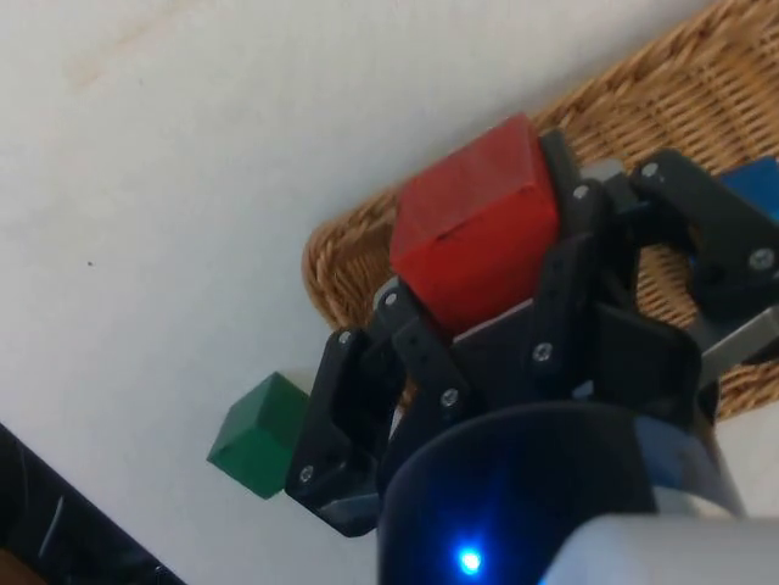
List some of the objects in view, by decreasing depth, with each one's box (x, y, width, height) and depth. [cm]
- green cube: [208, 373, 100, 125]; 44.6 cm
- wicker basket: [303, 0, 476, 418]; 33.3 cm

